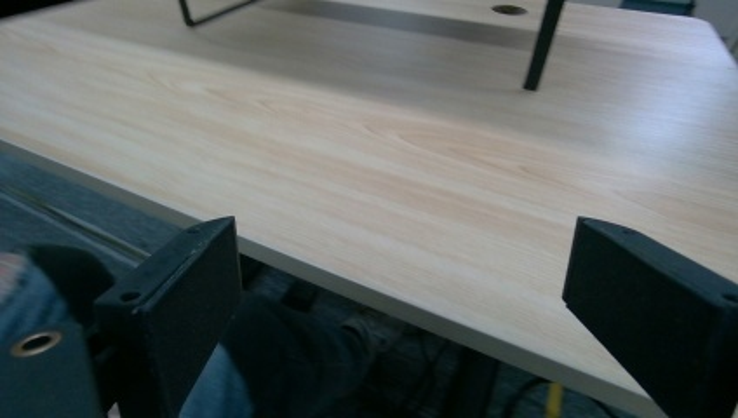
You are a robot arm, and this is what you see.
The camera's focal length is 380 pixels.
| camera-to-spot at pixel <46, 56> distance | 52 centimetres |
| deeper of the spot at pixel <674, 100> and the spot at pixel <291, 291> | the spot at pixel <291, 291> |
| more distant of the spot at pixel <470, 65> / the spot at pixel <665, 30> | the spot at pixel <665, 30> |
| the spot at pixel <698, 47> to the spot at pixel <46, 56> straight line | 96 centimetres |
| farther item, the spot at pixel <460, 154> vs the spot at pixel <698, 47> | the spot at pixel <698, 47> |
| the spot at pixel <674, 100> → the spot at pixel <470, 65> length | 25 centimetres |
